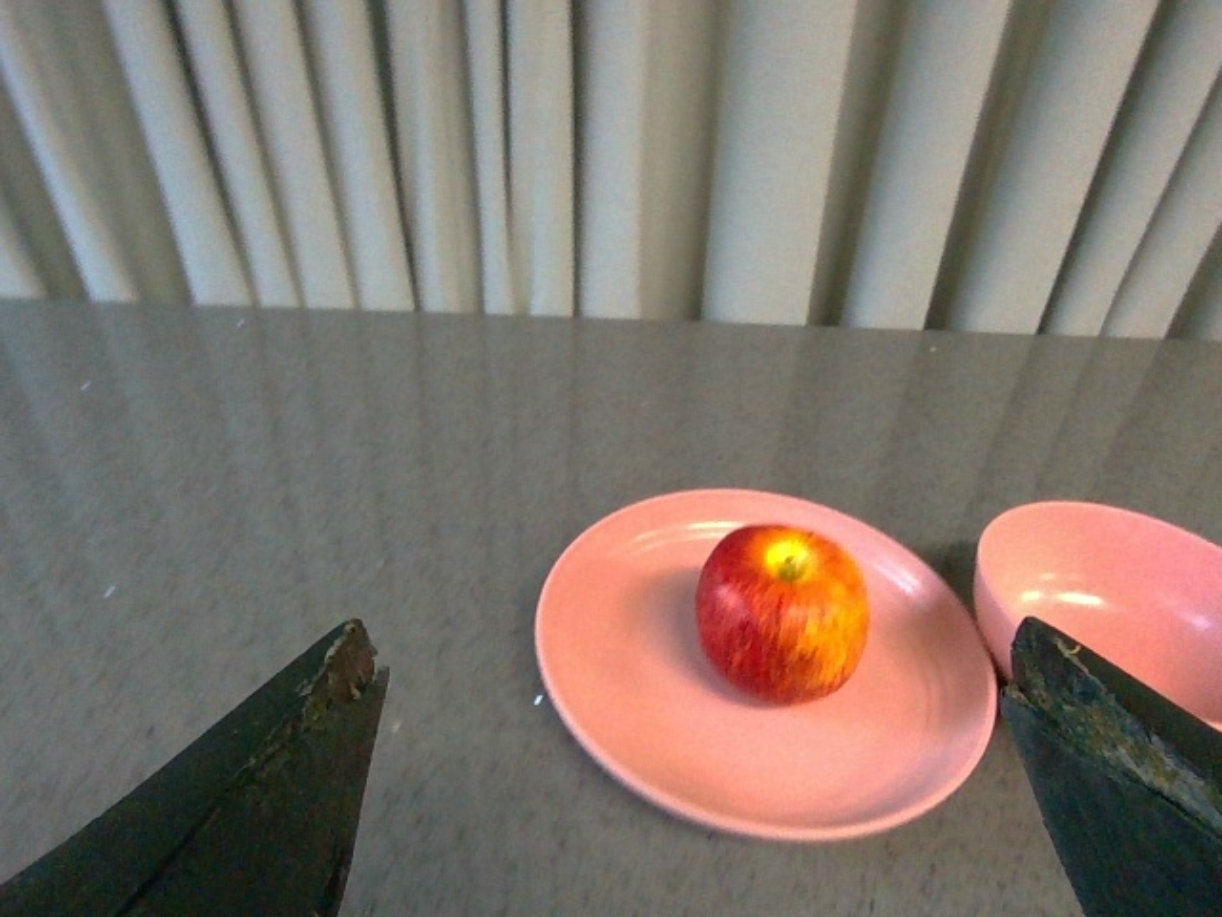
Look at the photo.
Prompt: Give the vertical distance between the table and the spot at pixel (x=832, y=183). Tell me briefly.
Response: The spot at pixel (x=832, y=183) is 12.3 centimetres above the table.

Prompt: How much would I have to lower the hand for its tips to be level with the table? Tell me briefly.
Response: The fingertips are 19.1 centimetres off the table.

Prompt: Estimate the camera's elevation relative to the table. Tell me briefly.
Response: The camera is 26.5 centimetres above the table.

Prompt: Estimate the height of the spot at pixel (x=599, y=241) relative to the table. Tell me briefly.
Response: Relative to the table, the height of the spot at pixel (x=599, y=241) is 7.0 centimetres.

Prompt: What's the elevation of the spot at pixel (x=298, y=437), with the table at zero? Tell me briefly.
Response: The spot at pixel (x=298, y=437) is 0.0 centimetres above the table.

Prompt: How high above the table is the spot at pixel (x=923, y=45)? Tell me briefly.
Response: The spot at pixel (x=923, y=45) is 22.7 centimetres above the table.

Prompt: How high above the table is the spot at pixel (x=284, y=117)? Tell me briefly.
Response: Measured up from the table, the spot at pixel (x=284, y=117) is at 15.7 centimetres.

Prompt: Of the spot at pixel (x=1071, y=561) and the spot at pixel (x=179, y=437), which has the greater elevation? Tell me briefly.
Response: The one that's higher is the spot at pixel (x=1071, y=561).

